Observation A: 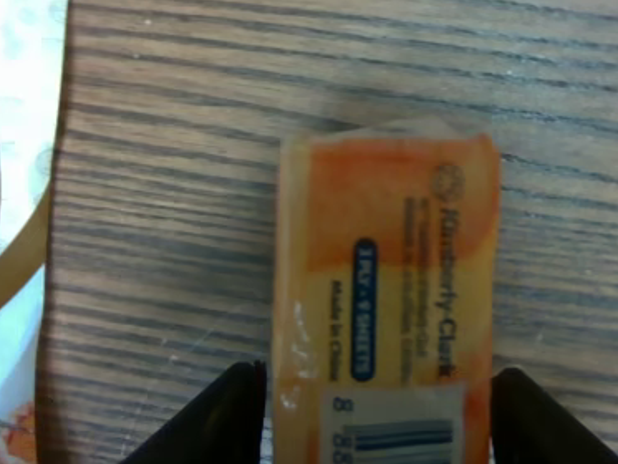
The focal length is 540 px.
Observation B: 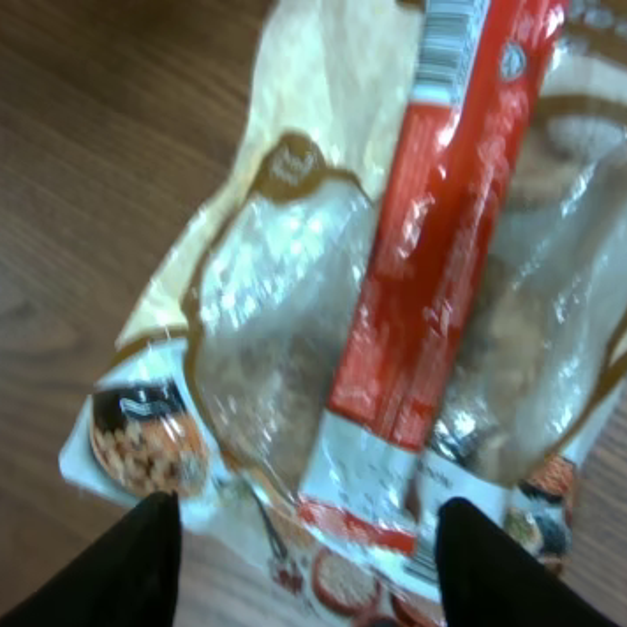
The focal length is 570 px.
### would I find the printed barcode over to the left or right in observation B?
right

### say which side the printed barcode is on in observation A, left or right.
right

